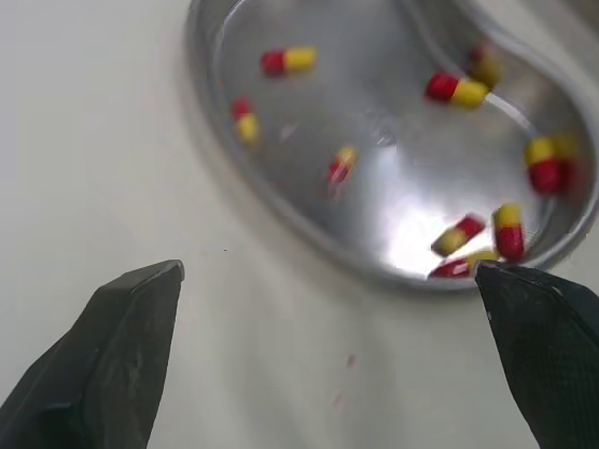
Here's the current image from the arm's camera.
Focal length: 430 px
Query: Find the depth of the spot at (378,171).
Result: 168 mm
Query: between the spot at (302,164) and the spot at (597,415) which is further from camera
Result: the spot at (302,164)
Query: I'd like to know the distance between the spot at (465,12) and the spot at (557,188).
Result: 76 mm
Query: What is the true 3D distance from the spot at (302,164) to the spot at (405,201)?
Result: 42 mm
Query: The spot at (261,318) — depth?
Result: 150 mm
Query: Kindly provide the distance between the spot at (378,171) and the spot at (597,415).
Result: 118 mm
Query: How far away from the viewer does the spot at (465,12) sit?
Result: 166 mm
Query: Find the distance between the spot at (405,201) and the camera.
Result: 163 mm
